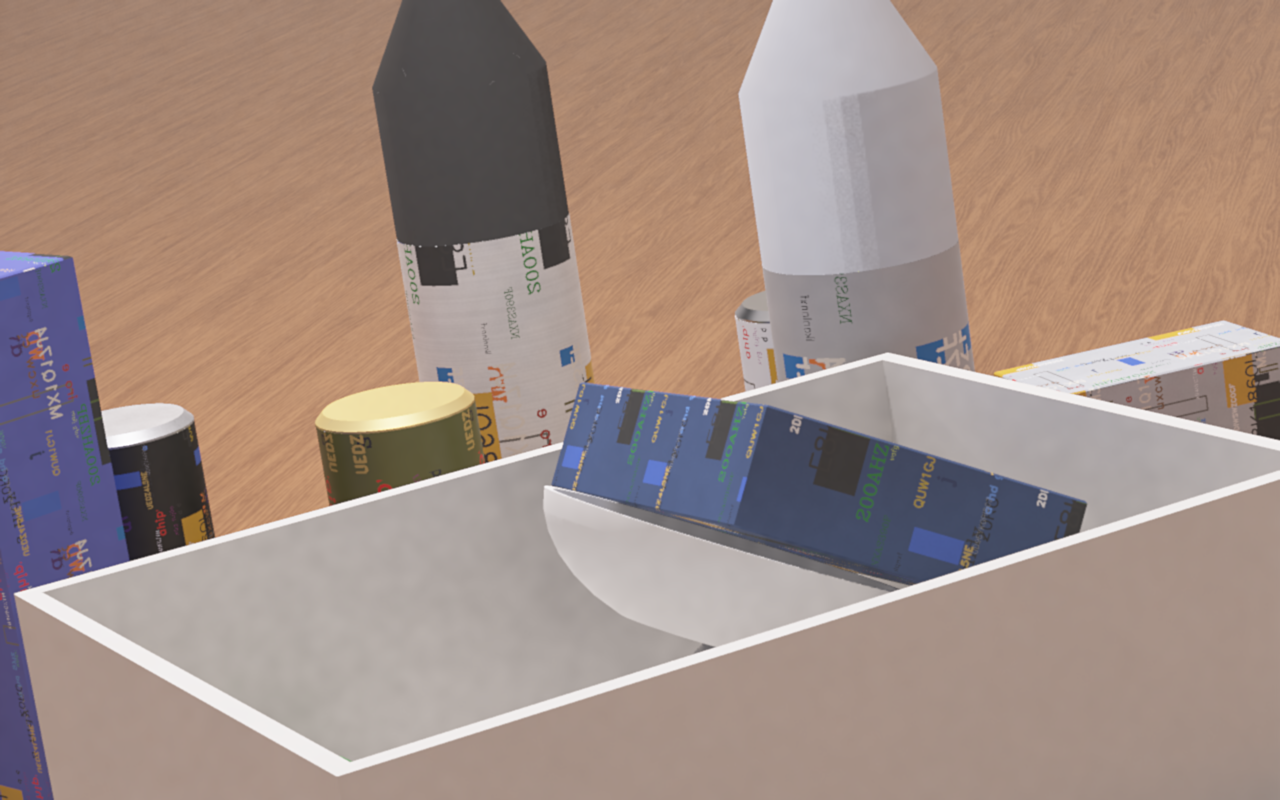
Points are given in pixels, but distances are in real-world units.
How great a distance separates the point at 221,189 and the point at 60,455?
1599 mm

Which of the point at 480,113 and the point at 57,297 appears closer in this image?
the point at 57,297

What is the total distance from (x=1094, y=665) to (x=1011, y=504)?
66 millimetres

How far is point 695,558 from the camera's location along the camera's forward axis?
116.0 centimetres

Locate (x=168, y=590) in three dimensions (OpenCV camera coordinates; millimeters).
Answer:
(-182, 74, 1312)

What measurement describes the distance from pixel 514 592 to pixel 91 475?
18.0cm

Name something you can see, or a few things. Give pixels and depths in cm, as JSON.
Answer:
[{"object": "bowl", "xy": [692, 572], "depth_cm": 116.3}]

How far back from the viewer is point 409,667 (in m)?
1.367

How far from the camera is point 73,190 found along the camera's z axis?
307.9 cm

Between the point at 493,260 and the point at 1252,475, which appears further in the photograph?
the point at 493,260

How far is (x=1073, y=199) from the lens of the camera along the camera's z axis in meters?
2.367

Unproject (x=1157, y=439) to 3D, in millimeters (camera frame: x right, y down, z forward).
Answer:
(197, 15, 1296)

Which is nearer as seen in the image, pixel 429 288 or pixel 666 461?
pixel 666 461

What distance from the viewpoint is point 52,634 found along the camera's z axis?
4.127ft

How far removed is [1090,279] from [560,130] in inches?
38.55

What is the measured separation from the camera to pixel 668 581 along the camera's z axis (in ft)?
3.833

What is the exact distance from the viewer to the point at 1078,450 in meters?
1.344

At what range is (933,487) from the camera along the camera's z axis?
1185mm
